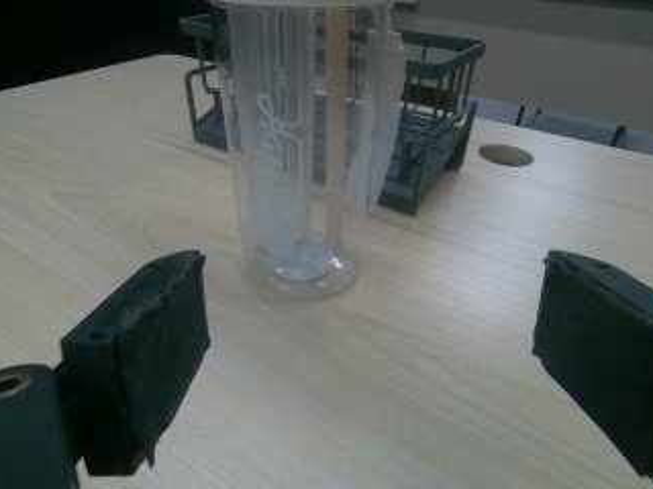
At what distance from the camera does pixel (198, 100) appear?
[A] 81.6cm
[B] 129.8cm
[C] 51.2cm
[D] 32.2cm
[C] 51.2cm
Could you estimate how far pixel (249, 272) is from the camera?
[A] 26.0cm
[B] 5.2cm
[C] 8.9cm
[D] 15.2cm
[A] 26.0cm
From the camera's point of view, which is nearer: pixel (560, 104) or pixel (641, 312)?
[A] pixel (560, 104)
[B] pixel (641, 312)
[B] pixel (641, 312)
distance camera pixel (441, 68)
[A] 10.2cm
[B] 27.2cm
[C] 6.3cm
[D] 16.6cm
[B] 27.2cm
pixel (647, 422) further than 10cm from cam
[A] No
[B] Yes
[A] No
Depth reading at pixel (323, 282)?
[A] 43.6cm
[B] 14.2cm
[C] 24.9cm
[C] 24.9cm
